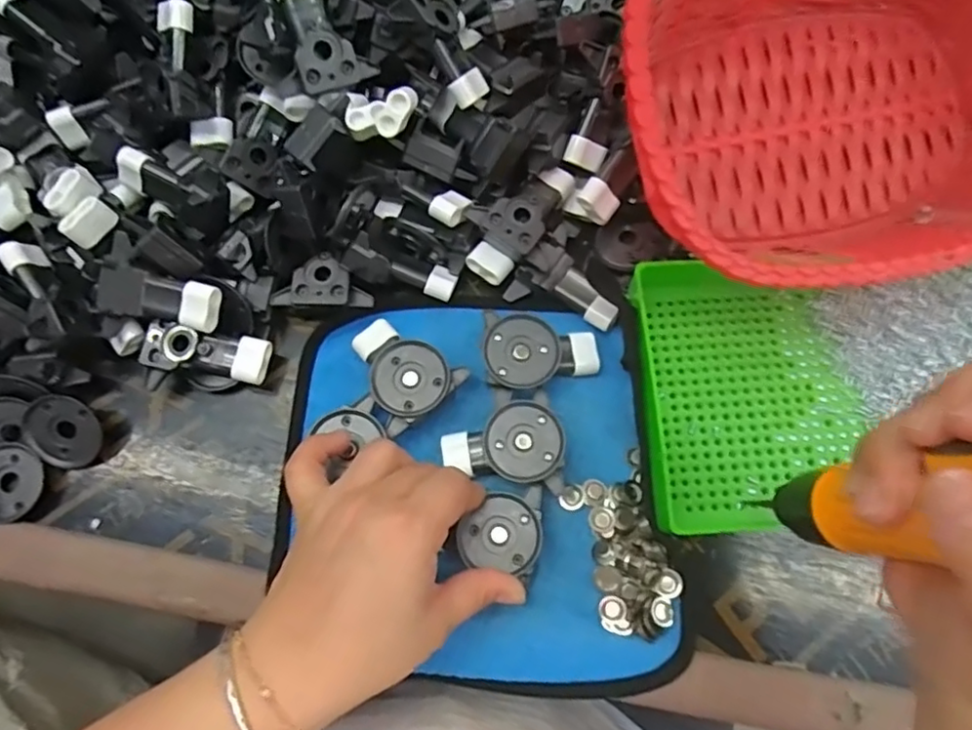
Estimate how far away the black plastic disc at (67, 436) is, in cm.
34.7
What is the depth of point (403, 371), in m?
0.338
